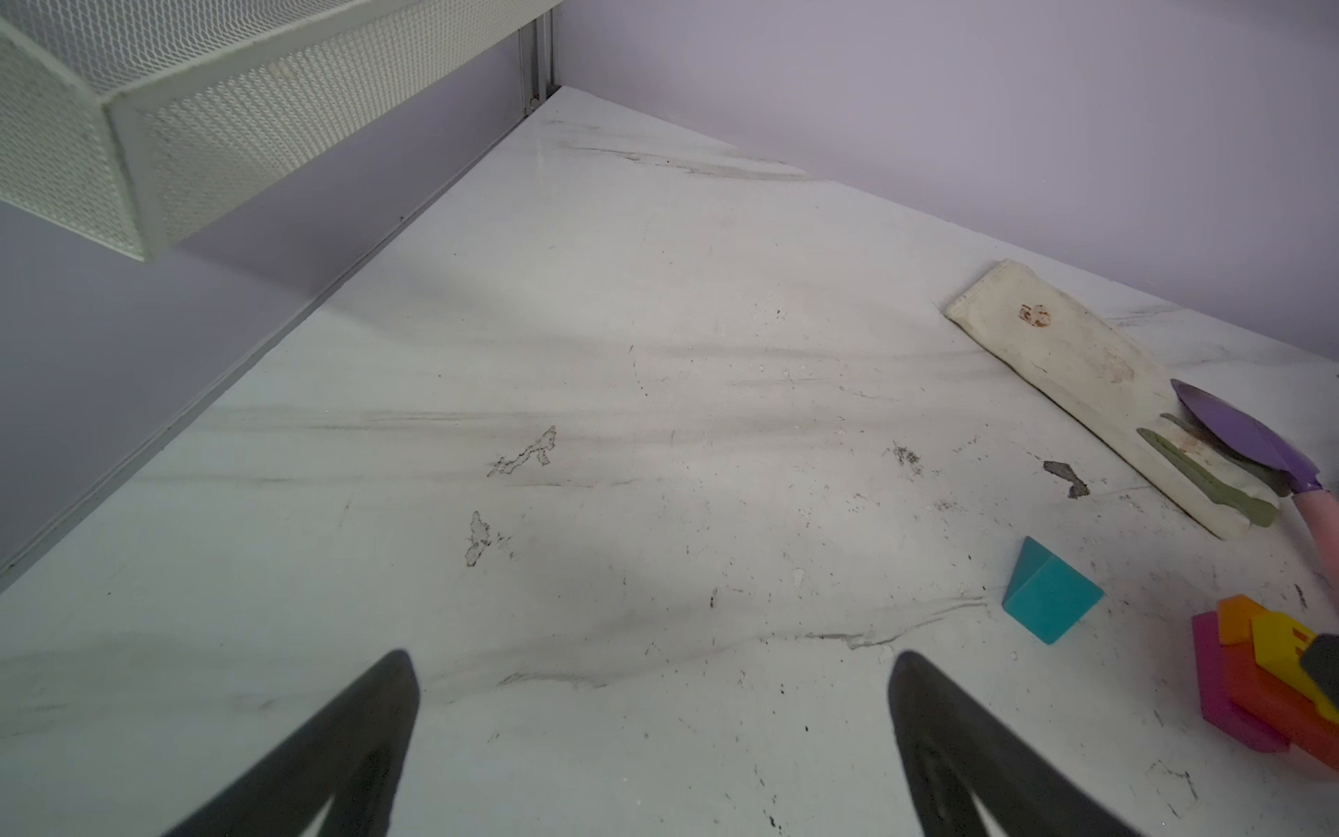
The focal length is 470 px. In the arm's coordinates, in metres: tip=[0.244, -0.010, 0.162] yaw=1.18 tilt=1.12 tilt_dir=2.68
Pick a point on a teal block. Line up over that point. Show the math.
Teal block: pixel (1048, 597)
Spot straight below the gripper: (605, 746)
Error right in the picture ≈ 0.245 m
Error up in the picture ≈ 0.063 m
Picture right, in the arm's axes = (cos(yaw), sin(yaw)) = (cos(1.18), sin(1.18)) = (0.381, 0.925)
Picture up, in the arm's axes = (-sin(yaw), cos(yaw)) = (-0.925, 0.381)
Move = error right × picture right + error up × picture up = 0.245 × (0.381, 0.925) + 0.063 × (-0.925, 0.381) = (0.035, 0.251) m
Goal = tip + move = (0.244, -0.010) + (0.035, 0.251) = (0.279, 0.241) m
Length of the move = √(0.035² + 0.251²) = 0.253 m
Lined up before the move (within 0.02 m)? 0.253 ≥ 0.02, so no
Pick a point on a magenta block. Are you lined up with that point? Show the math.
Magenta block: pixel (1215, 687)
Spot straight below the gripper: (605, 746)
Error right in the picture ≈ 0.334 m
Error up in the picture ≈ 0.023 m
Picture right, in the arm's axes = (cos(yaw), sin(yaw)) = (cos(1.18), sin(1.18)) = (0.381, 0.925)
Picture up, in the arm's axes = (-sin(yaw), cos(yaw)) = (-0.925, 0.381)
Move = error right × picture right + error up × picture up = 0.334 × (0.381, 0.925) + 0.023 × (-0.925, 0.381) = (0.106, 0.318) m
Goal = tip + move = (0.244, -0.010) + (0.106, 0.318) = (0.350, 0.308) m
Length of the move = √(0.106² + 0.318²) = 0.335 m
Lined up (within 0.02 m)? 0.335 ≥ 0.02, so no
